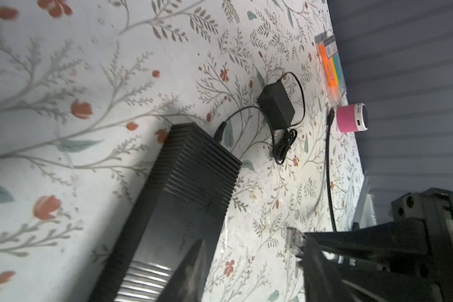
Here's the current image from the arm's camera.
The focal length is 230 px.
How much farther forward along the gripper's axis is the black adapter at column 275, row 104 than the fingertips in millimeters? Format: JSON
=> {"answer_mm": 200}
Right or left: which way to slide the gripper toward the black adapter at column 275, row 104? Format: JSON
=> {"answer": "right"}
